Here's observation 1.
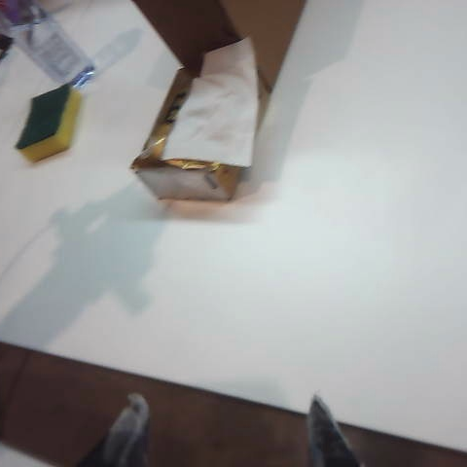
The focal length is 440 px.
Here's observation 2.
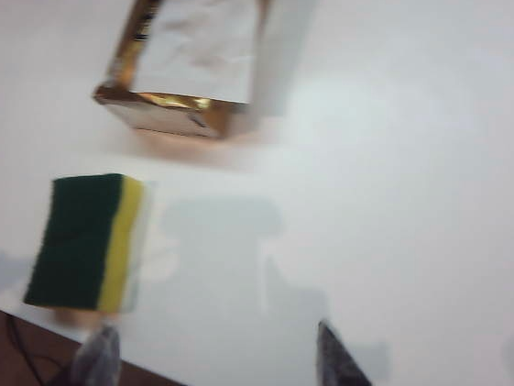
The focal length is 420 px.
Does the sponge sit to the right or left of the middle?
left
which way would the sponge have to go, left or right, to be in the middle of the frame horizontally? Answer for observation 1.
right
